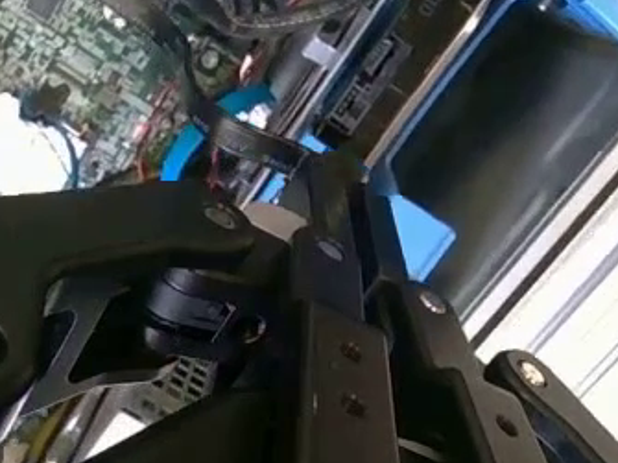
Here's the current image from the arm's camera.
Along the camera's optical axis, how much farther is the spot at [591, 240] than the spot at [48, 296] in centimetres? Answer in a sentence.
Seen from the camera, the spot at [591, 240] lies further off than the spot at [48, 296] by about 27.7 centimeters.
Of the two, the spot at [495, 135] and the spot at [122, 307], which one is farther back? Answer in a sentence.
Between the spot at [495, 135] and the spot at [122, 307], the greater distance from the camera belongs to the spot at [495, 135].
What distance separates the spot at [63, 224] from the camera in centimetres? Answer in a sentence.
The z-distance from the camera to the spot at [63, 224] is 9.3 centimeters.
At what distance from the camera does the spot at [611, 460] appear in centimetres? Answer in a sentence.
The distance between the lens and the spot at [611, 460] is 10.4 centimeters.
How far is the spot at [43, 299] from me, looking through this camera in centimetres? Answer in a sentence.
The camera depth at the spot at [43, 299] is 8.0 centimeters.
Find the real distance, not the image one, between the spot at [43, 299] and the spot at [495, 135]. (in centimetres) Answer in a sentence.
The spot at [43, 299] and the spot at [495, 135] sit about 21.5 centimeters from each other.
